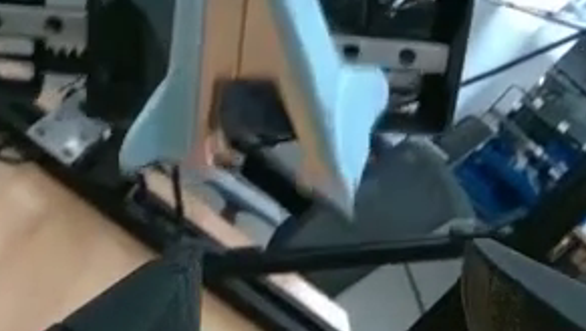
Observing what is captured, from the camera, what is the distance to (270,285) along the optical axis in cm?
70.6

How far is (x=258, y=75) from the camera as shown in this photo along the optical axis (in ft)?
0.39

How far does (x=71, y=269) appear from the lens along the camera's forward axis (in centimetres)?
52.0

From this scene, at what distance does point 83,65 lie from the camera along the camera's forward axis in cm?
21.9

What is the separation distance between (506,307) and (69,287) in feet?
1.52

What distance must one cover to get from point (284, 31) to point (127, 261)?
50.8 cm

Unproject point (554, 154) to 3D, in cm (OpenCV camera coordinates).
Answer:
(190.0, -8.3, 481.4)

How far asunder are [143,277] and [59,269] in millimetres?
456

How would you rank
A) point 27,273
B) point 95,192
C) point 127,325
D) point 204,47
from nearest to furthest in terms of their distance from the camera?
point 127,325 → point 204,47 → point 27,273 → point 95,192

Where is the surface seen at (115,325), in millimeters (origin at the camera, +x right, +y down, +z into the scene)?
(-20, 18, 74)

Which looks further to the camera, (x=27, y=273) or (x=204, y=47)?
(x=27, y=273)

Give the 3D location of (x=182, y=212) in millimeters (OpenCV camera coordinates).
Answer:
(-117, 49, 684)

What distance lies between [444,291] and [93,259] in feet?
1.17

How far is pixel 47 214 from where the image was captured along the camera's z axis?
1.825 feet

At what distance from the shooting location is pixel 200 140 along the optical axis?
5.09 inches

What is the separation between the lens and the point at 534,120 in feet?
15.99

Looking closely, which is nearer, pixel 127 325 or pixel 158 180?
pixel 127 325

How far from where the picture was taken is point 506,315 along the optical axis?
3.61 inches

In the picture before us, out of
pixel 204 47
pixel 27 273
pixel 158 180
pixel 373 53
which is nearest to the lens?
pixel 204 47

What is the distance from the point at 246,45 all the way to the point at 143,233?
537 mm

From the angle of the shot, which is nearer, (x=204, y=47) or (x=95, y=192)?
(x=204, y=47)

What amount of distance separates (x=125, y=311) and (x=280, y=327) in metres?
0.61

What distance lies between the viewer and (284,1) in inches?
4.36
